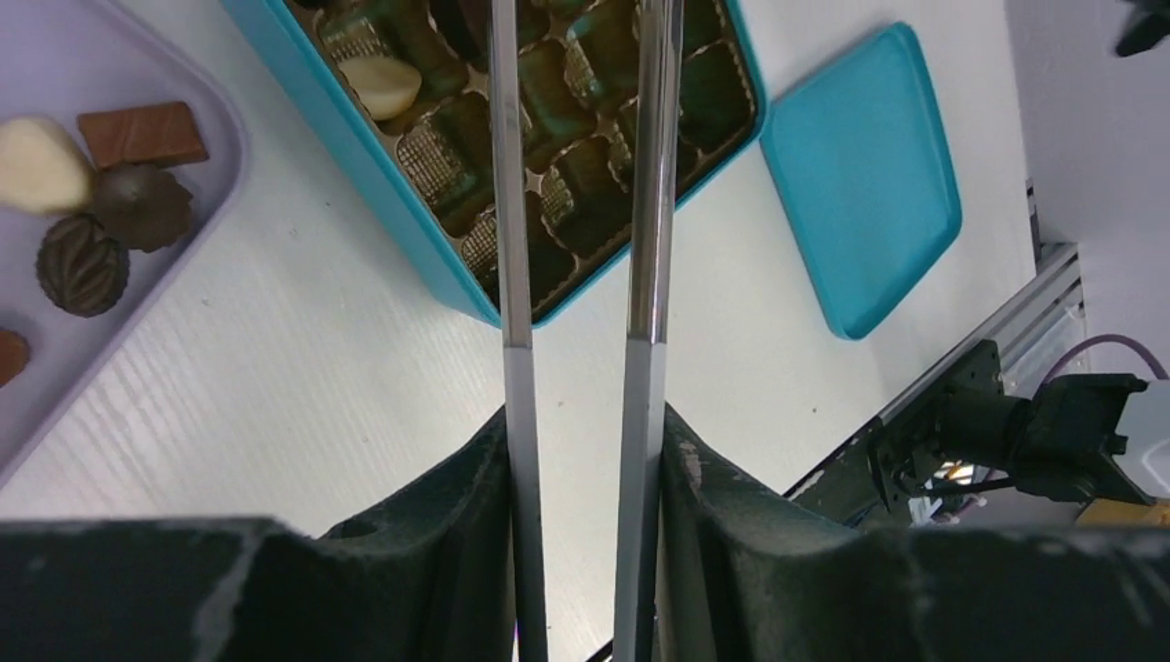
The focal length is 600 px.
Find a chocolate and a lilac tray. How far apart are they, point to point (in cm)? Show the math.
Chocolate: at (83, 261), depth: about 20.2 cm
Lilac tray: at (87, 61), depth: about 20.9 cm
Difference across the image: about 7.2 cm
Depth difference = 20.9 - 20.2 = 0.7 cm
Total distance = sqrt(difference across the image^2 + depth difference^2) = sqrt(7.2^2 + 0.7^2) = 7.2 cm
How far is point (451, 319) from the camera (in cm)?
29.0
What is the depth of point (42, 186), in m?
0.19
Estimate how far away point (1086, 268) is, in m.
0.66
